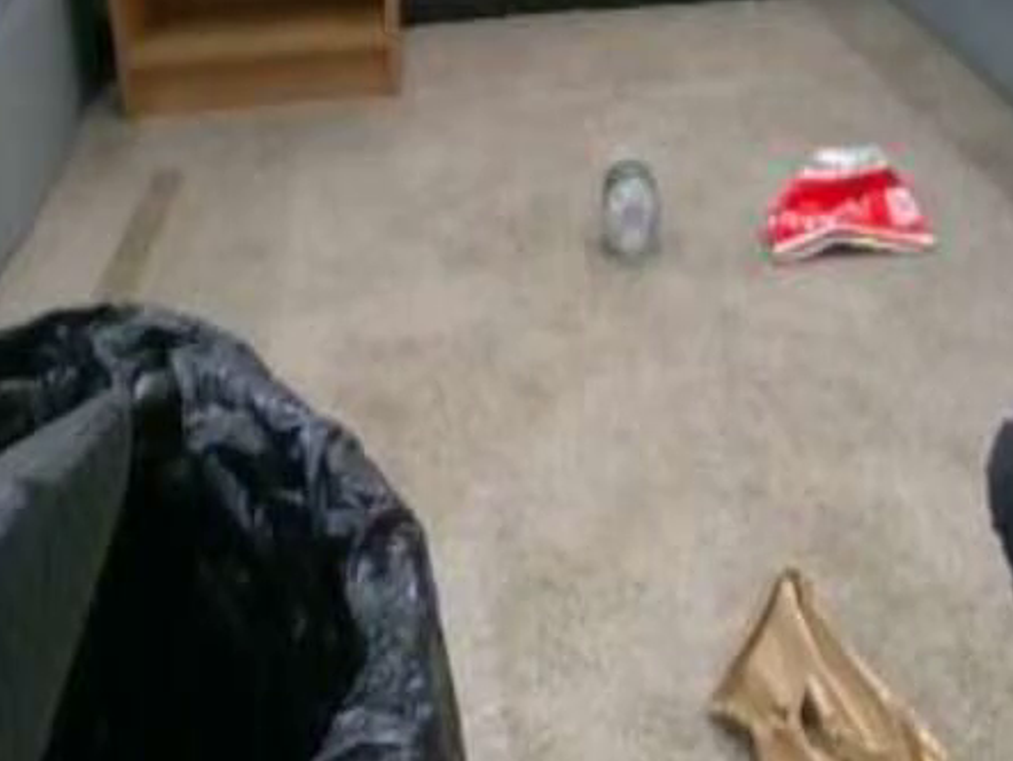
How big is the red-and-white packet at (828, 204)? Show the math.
Real size ≈ 15.4 cm
Edge pixels: (768, 209), (915, 198)
Size in pixels = √((915 - 768)² + (209 - 198)²) = 147 px
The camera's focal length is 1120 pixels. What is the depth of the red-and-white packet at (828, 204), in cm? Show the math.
Distance from the camera = focal length × real size / size in pixels = 1120 × 15.4 / 147 = 117.3 cm
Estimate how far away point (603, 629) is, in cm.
75.2
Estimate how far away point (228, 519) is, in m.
0.380
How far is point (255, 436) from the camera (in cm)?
36.5
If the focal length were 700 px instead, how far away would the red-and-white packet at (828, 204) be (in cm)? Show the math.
Distance from the camera = focal length × real size / size in pixels = 700 × 15.4 / 147 = 73.3 cm
